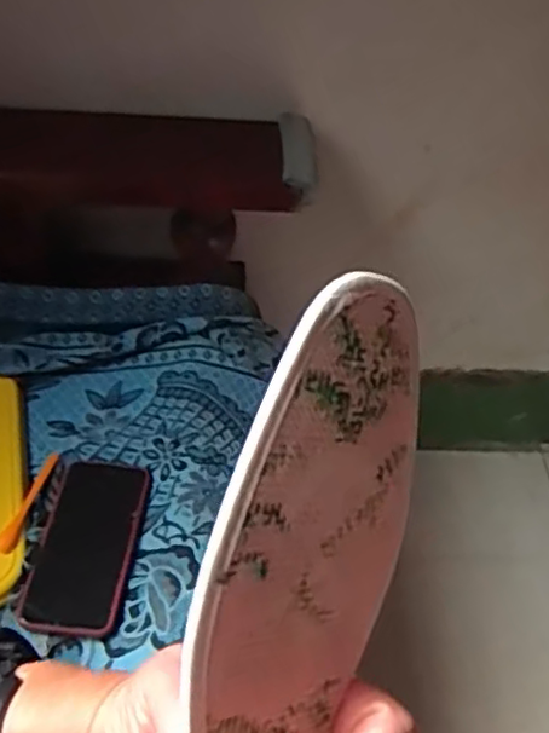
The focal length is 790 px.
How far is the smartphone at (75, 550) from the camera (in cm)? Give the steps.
Opposite edges: (106, 462), (60, 636)
Real span across the line of sight ≈ 15.6 cm
Span in the image = √((106 - 60)² + (636 - 462)²) = 180 px
Distance = focal length × real span / span in the image = 790 × 15.6 / 180 = 68.5 cm
